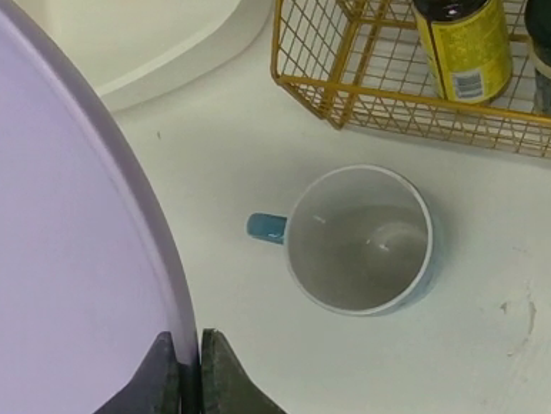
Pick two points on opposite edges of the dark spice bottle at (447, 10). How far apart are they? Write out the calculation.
Physical size ≈ 3.6 cm
Edges: (417, 16), (499, 0)
Apparent size = √((499 - 417)² + (16 - 0)²) = 84 px
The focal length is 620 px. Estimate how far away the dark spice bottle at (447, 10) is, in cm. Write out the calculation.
Distance = focal length · physical size / apparent size = 620 · 3.6 / 84 = 26.6 cm
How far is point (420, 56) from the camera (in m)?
0.42
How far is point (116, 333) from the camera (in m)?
0.16
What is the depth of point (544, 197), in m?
0.38
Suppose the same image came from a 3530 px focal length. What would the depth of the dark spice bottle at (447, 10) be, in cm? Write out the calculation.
Distance = focal length · physical size / apparent size = 3530 · 3.6 / 84 = 151.3 cm
